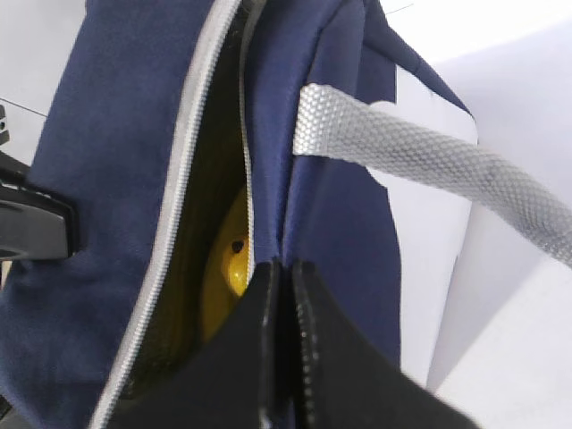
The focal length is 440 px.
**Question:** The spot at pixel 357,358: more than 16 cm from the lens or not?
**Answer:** Nope

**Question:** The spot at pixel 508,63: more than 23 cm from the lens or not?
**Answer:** Yep

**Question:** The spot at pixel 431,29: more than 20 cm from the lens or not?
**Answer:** Yep

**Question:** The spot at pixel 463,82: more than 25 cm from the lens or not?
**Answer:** Yep

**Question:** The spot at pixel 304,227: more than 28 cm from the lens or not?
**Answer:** Nope

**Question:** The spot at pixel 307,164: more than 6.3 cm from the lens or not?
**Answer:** Yep

